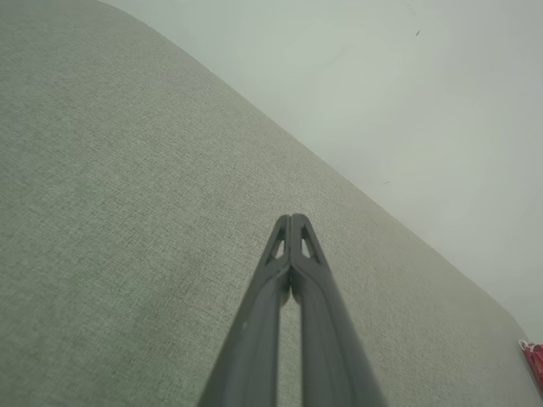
Input: what depth is the spot at pixel (109, 168) at
A. 96 millimetres
B. 48 millimetres
C. 194 millimetres
Output: C. 194 millimetres
Input: Camera-to-spot at pixel (345, 105) range?
A. 558 millimetres
B. 925 millimetres
C. 336 millimetres
Output: A. 558 millimetres
Input: The spot at pixel (494, 232): how much farther than the spot at pixel (528, 368)?
A. 239 millimetres
B. 803 millimetres
C. 438 millimetres
Output: A. 239 millimetres
Input: In three-dimensional space, how far apart are the spot at pixel (528, 368) and the spot at pixel (494, 232)?
A. 340 millimetres
B. 188 millimetres
C. 614 millimetres
Output: A. 340 millimetres
Input: Can you tell how far the spot at pixel (293, 129) is from the camera?
A. 1067 millimetres
B. 341 millimetres
C. 193 millimetres
D. 603 millimetres
Output: D. 603 millimetres
Input: How far away does the spot at pixel (280, 30) sit from the point where this was shot?
A. 819 millimetres
B. 320 millimetres
C. 512 millimetres
Output: C. 512 millimetres
Input: Please report the distance between the lens and the spot at pixel (18, 344).
A. 170 millimetres
B. 246 millimetres
C. 117 millimetres
D. 357 millimetres
Output: C. 117 millimetres
